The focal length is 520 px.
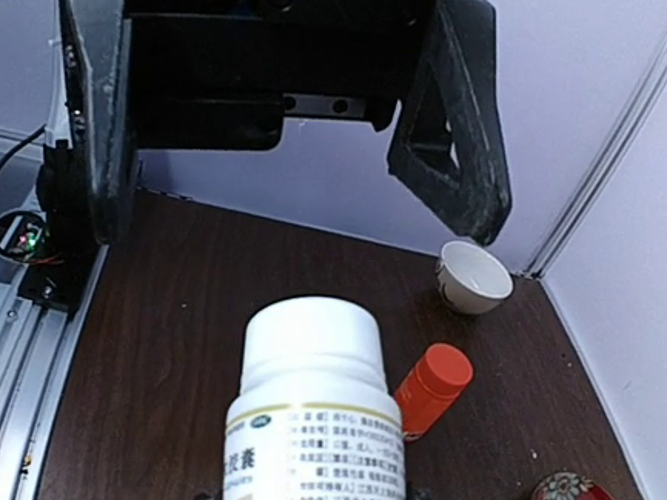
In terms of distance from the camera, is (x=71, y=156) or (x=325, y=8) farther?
(x=71, y=156)

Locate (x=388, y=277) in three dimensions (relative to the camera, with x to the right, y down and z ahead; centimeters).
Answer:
(7.9, 3.9, 74.3)

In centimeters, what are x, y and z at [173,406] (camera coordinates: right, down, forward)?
(-14.9, 14.9, 46.2)

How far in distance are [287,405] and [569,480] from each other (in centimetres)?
59.0

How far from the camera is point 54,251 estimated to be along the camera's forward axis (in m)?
0.519

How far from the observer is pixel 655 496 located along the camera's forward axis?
0.568 meters

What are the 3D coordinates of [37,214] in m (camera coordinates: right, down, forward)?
(-0.361, -0.042, 0.568)

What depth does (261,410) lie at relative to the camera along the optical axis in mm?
82

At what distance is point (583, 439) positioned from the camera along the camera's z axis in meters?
0.618

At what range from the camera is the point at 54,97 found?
441mm

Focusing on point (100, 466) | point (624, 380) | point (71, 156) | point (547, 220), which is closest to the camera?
point (100, 466)

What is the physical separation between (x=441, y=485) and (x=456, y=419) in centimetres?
9.7

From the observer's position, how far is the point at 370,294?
69.8 centimetres

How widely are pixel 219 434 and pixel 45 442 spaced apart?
0.527 feet

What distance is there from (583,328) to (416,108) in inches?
30.41

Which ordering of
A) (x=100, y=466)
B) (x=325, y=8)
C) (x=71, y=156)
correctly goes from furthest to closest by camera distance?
(x=71, y=156), (x=100, y=466), (x=325, y=8)

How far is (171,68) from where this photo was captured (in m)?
0.153

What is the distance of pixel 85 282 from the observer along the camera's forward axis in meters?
0.523

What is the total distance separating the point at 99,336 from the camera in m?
0.487

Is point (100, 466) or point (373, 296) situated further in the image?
point (373, 296)

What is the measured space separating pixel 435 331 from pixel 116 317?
403mm

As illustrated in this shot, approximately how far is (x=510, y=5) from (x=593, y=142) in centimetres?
29.6

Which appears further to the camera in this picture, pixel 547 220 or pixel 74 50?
pixel 547 220
